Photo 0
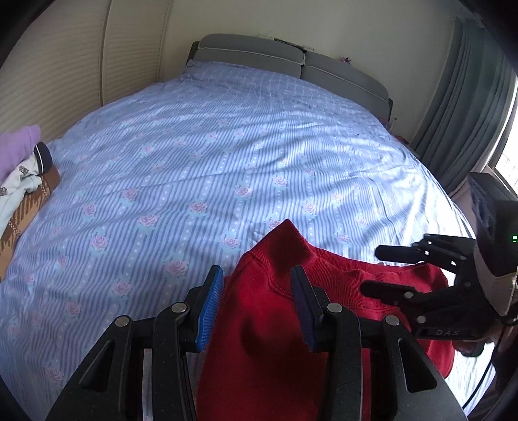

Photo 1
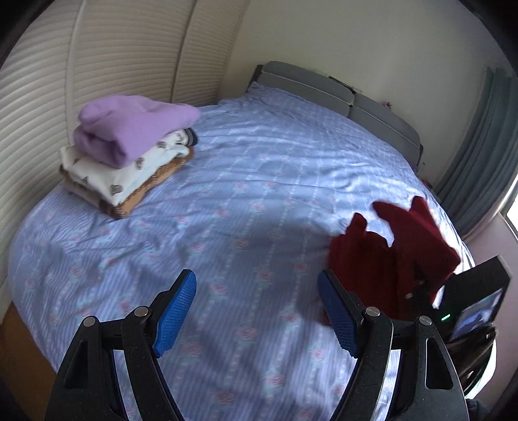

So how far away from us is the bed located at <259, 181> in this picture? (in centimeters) Roughly 42.2cm.
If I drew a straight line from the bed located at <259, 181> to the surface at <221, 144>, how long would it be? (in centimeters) Roughly 18.5cm.
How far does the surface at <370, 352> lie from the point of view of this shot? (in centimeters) Roughly 4.9cm.
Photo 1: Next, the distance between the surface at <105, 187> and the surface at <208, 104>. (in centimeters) Roughly 204.3cm.
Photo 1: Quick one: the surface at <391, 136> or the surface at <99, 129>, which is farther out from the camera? The surface at <391, 136>.
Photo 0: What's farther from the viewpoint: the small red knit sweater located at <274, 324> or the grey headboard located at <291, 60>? The grey headboard.
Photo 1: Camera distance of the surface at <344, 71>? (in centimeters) Roughly 145.4cm.
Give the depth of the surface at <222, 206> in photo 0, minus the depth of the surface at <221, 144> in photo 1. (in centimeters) -25.7cm.
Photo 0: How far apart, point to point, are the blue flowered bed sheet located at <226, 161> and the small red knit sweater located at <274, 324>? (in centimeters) Roughly 26.9cm.
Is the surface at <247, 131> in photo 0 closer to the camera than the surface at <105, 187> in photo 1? No.
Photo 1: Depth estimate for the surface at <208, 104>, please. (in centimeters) Roughly 184.7cm.
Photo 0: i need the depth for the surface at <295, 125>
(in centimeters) Roughly 52.6cm.
